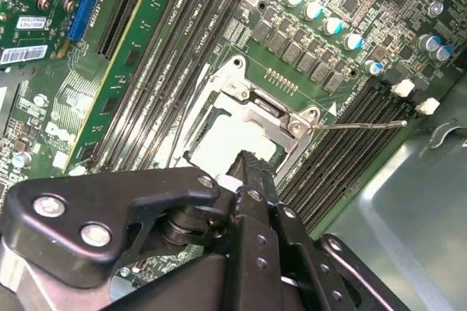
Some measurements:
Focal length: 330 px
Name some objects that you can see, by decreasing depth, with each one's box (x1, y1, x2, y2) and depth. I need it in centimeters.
- silver capacitor: [11, 152, 32, 169]; 21.1 cm
- silver capacitor: [364, 60, 383, 76]; 18.6 cm
- white connector: [415, 98, 440, 116]; 18.5 cm
- silver capacitor: [429, 45, 453, 62]; 18.1 cm
- white connector: [391, 79, 414, 98]; 18.0 cm
- silver capacitor: [418, 34, 442, 53]; 17.9 cm
- silver capacitor: [343, 34, 364, 51]; 17.9 cm
- silver capacitor: [323, 17, 343, 35]; 17.5 cm
- silver capacitor: [304, 1, 323, 21]; 17.2 cm

